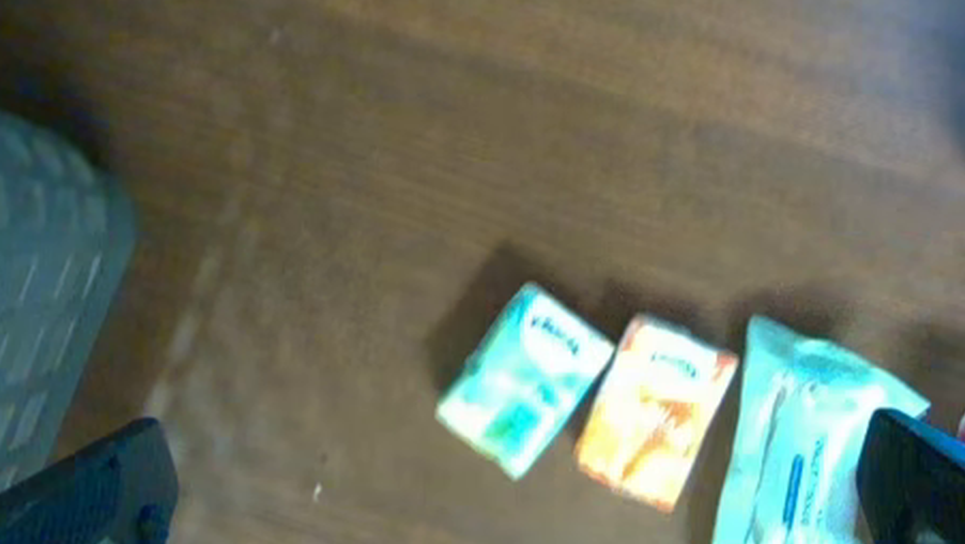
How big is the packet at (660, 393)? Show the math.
Real span ≈ 8.2 cm
Opposite edges: (618, 492), (687, 333)
Span in the image = sqrt((687 - 618)^2 + (492 - 333)^2) = 173 px
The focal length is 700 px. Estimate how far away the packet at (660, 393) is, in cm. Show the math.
Depth = focal length * real span / span in the image = 700 * 8.2 / 173 = 33.2 cm
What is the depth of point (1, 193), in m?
0.258
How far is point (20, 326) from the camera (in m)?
0.287
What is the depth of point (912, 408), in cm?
30.9
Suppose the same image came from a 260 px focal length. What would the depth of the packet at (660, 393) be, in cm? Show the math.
Depth = focal length * real span / span in the image = 260 * 8.2 / 173 = 12.3 cm
